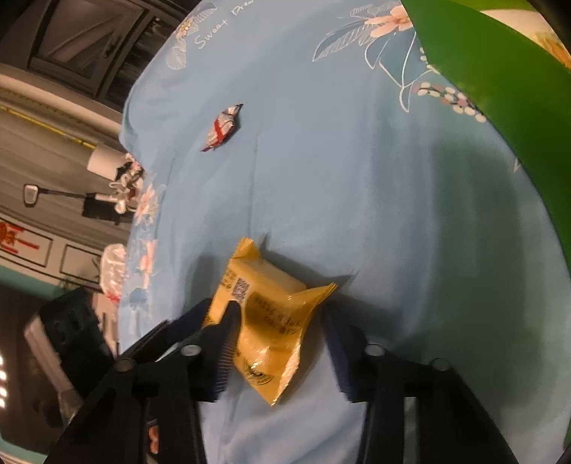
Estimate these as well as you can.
Find out if the spot at pixel [134, 339] is farther than 200 millimeters from the camera Yes
Find out if the spot at pixel [350, 68] is farther than 83 millimeters from the camera Yes
Find out if the spot at pixel [374, 203] is farther than 50 millimeters from the camera Yes
Find out if the spot at pixel [450, 158] is farther than 180 millimeters from the camera No
